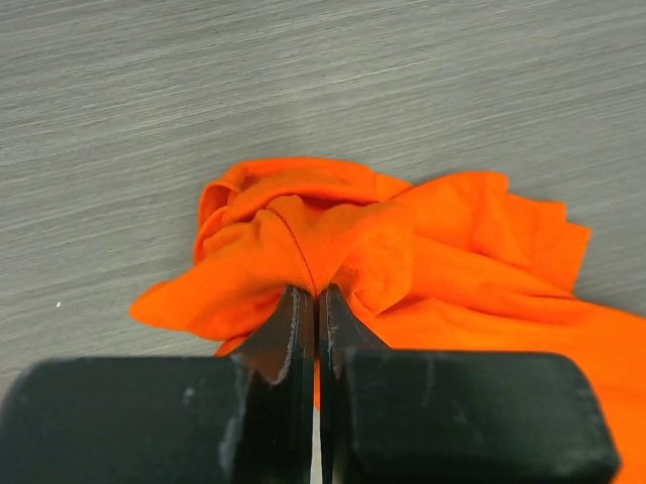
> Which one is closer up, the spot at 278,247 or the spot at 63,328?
The spot at 278,247.
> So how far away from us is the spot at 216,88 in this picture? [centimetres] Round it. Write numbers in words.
Twenty-eight centimetres.
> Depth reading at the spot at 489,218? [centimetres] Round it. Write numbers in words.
Twenty-seven centimetres.
